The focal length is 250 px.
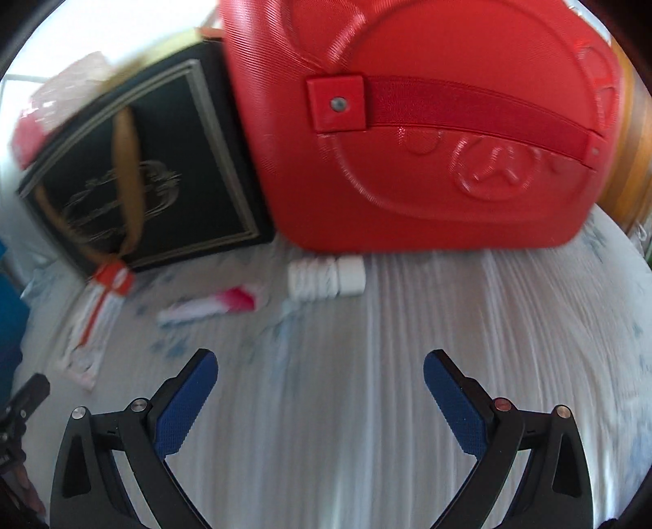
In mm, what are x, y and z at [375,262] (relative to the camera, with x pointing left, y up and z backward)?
(-41, 12, -190)

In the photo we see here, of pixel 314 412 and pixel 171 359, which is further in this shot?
pixel 171 359

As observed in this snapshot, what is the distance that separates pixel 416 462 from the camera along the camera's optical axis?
0.337 feet

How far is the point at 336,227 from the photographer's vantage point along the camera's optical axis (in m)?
0.156

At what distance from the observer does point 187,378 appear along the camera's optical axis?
8.1 centimetres

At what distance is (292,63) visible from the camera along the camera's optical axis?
0.080 metres

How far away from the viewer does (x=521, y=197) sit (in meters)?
0.119

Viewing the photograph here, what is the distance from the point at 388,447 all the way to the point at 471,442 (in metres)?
0.066

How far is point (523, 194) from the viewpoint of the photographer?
0.117 meters

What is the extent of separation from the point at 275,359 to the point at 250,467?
73mm

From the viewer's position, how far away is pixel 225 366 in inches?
6.06

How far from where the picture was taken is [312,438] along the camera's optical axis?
120mm

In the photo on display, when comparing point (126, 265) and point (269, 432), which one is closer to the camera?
point (269, 432)

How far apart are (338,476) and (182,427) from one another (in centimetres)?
8.7

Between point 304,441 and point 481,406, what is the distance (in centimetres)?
9.9

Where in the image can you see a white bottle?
[326,278]

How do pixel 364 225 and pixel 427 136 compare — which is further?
pixel 364 225

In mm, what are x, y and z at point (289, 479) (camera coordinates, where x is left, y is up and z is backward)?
(17, -113, -105)

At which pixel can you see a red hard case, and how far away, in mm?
(428, 121), 96 mm
